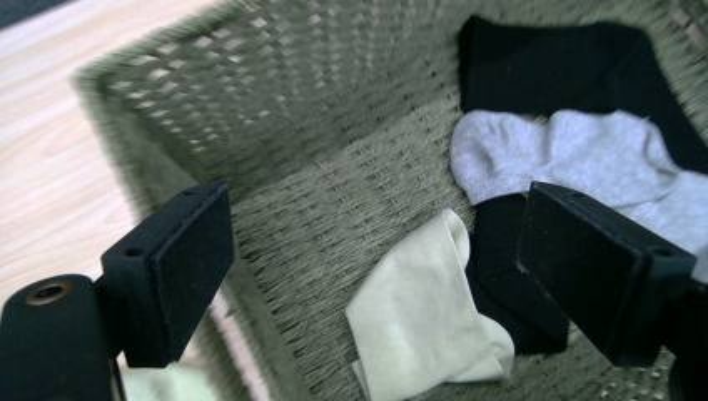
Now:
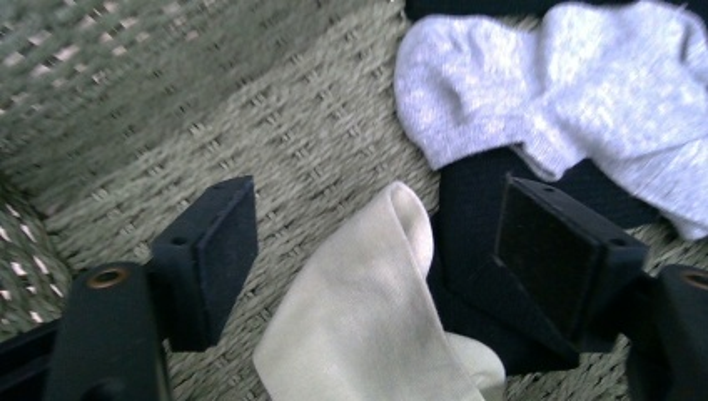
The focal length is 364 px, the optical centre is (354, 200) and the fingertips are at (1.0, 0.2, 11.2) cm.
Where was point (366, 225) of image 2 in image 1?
[428, 232]
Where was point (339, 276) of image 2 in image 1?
[406, 264]
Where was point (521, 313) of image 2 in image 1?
[528, 306]
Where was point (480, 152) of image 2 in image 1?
[503, 196]
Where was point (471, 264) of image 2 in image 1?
[494, 269]
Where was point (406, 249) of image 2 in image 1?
[453, 249]
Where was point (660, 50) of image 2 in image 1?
[625, 144]
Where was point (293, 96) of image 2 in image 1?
[384, 150]
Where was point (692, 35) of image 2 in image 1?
[650, 137]
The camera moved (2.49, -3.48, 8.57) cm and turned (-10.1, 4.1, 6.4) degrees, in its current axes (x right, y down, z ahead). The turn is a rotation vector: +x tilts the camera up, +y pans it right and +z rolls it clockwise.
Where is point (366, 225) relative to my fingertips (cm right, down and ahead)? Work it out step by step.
Match in image 1: (428, 232)
Lens distortion: small
Without the rotation = (428, 232) rotated by (10.1, -4.1, -6.4) degrees = (401, 161)
Disparity in y = 161 - 225 = -64 px
Pixels from centre = 161 - 200 = -39 px
Depth = (focal length * move down - pixels from centre * move ahead) / disparity = (364 * (-3.48) - (-39) * 8.57) / (-64) = (-1266.72 - (-334.23)) / (-64) = -932.49 / (-64) = 14.6 cm
Right of the camera = (x - centre x) * depth / focal length = (366 - 354) * 14.6 / 364 = 0.5 cm
Down from the camera = (y - centre y) * depth / focal length = (225 - 200) * 14.6 / 364 = 1.0 cm
Offset = (right, down, depth) - fingertips = (0.5, 1.0, 14.6) - (1.0, 0.2, 11.2) = (-0.5, 0.8, 3.4) cm
Between the fingers? no
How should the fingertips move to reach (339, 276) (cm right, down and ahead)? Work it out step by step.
Match in image 1: (406, 264)
Lens distortion: small
Without the rotation = (406, 264) rotated by (10.1, -4.1, -6.4) degrees = (382, 194)
Disparity in y = 194 - 276 = -82 px
Pixels from centre = 194 - 200 = -6 px
Depth = (focal length * move down - pixels from centre * move ahead) / disparity = (364 * (-3.48) - (-6) * 8.57) / (-82) = (-1266.72 - (-51.42)) / (-82) = -1215.3 / (-82) = 14.8 cm
Right of the camera = (x - centre x) * depth / focal length = (339 - 354) * 14.8 / 364 = -0.6 cm
Down from the camera = (y - centre y) * depth / focal length = (276 - 200) * 14.8 / 364 = 3.1 cm
Offset = (right, down, depth) - fingertips = (-0.6, 3.1, 14.8) - (1.0, 0.2, 11.2) = (-1.6, 2.9, 3.6) cm
Between the fingers? no
